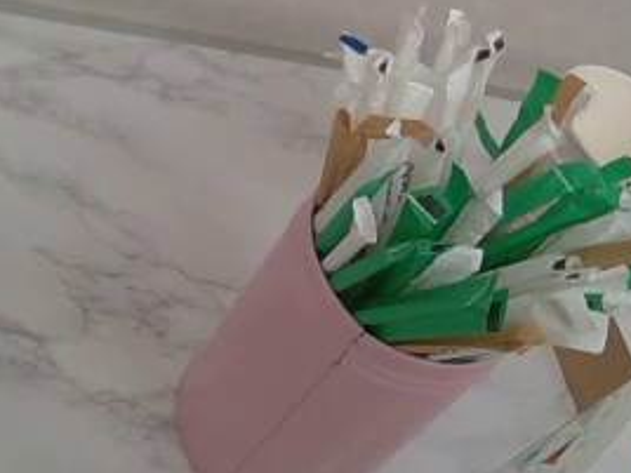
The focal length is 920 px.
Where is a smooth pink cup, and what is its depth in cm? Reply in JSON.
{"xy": [295, 401], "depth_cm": 37.4}
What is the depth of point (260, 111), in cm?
63.1
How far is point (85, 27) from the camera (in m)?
0.614
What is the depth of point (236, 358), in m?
0.407
